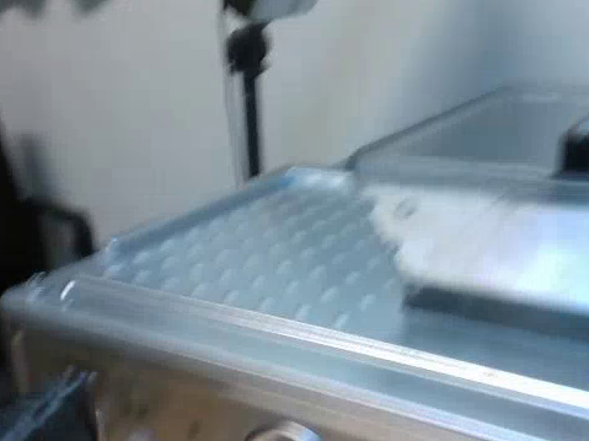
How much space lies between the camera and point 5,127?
1.867 m

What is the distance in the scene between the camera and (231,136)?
1.512 meters

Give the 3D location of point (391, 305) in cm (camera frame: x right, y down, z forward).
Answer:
(3.8, 3.3, 29.3)

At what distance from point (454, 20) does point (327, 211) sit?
86.2 centimetres

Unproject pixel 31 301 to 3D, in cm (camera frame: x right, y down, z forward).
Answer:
(-11.3, 3.5, 32.9)

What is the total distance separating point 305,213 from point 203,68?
112.4 cm

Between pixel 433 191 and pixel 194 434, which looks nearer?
pixel 433 191

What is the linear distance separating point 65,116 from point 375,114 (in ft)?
2.710

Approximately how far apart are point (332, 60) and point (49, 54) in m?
0.739

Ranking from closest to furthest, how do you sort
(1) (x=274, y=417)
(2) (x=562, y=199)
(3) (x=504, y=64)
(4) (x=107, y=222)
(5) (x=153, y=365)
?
(2) (x=562, y=199) < (1) (x=274, y=417) < (5) (x=153, y=365) < (3) (x=504, y=64) < (4) (x=107, y=222)

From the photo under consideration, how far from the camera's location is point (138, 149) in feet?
5.525

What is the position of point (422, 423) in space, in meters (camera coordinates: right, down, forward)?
(0.037, 0.059, 0.216)

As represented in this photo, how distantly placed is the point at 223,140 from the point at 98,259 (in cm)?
117.7

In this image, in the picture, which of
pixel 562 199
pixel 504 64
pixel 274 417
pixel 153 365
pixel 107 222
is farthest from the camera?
pixel 107 222

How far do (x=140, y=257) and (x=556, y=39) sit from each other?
927mm

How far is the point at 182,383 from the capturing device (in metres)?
0.277

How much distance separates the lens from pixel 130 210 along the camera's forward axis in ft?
5.822

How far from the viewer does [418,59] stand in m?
1.243

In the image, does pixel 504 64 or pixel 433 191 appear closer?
pixel 433 191

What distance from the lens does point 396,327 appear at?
27.4 centimetres

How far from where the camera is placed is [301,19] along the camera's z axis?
133.7 centimetres

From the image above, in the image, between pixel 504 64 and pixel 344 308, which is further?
pixel 504 64

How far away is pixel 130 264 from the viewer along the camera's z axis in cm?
36.4
